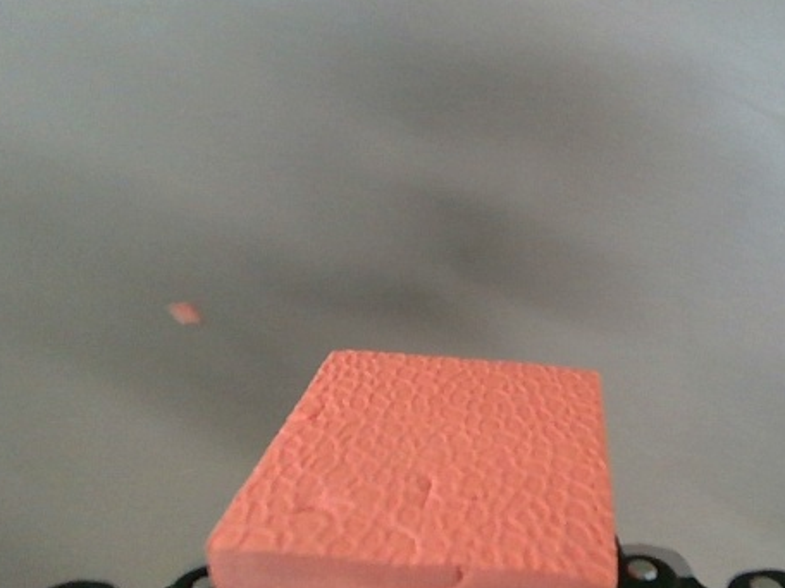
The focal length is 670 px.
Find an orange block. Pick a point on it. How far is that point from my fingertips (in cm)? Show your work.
Where the fingertips would meet: at (447, 507), depth ≈ 16.4 cm
Orange block: at (420, 525), depth ≈ 10.5 cm
Ahead = object depth − fingertip depth = 10.5 − 16.4 = -5.9 cm
Right of the fingertips ≈ 0.0 cm
Down from the fingertips ≈ -1.9 cm
Straight-line distance = √(ahead² + right² + down²) = √((-5.9)² + 0.0² + (-1.9)²) = 6.2 cm
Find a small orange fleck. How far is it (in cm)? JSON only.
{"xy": [183, 313], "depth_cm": 35.4}
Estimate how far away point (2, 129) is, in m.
0.354
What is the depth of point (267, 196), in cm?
32.4
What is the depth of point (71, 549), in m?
0.423
